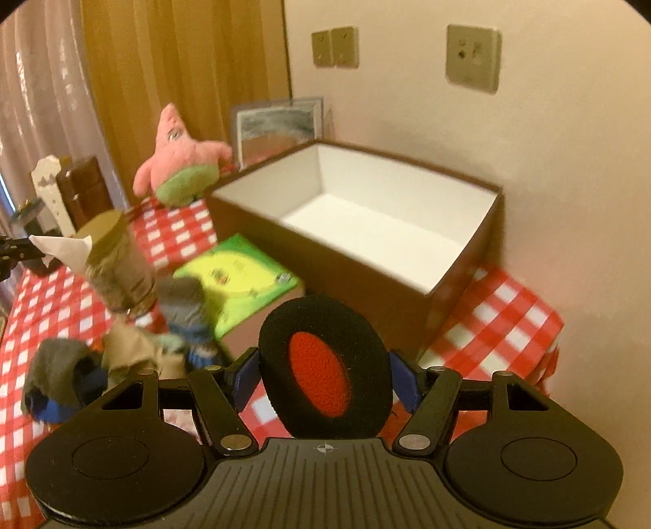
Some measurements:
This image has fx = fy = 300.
Question: What's the length of the vector from point 439,62 to the empty box at 359,211 in millimeters? It may not be in the frame, in which case answer 'skip'.
Answer: 294

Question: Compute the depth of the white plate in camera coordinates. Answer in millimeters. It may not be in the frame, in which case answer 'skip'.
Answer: skip

Question: Check whether the distance from the camera to point 444,396 exceeds 31 mm.
Answer: Yes

